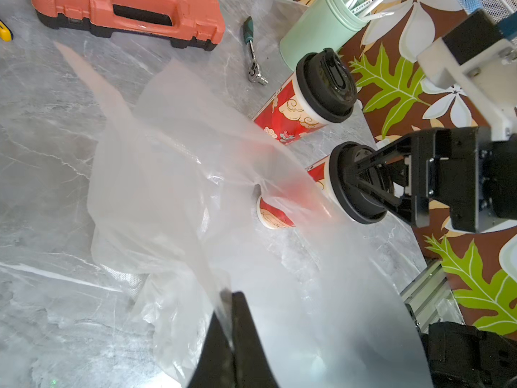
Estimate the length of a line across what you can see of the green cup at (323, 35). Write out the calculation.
Real span ≈ 10.3 cm
Edge pixels: (303, 13), (338, 51)
Apparent span = √((338 - 303)² + (51 - 13)²) = 52 px
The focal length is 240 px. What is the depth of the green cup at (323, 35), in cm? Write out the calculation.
Depth = focal length × real span / apparent span = 240 × 10.3 / 52 = 47.5 cm
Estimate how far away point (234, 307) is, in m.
0.08
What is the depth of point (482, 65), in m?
0.17
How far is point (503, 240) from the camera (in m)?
0.51
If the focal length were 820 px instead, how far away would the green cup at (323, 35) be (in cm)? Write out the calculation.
Depth = focal length × real span / apparent span = 820 × 10.3 / 52 = 162.4 cm
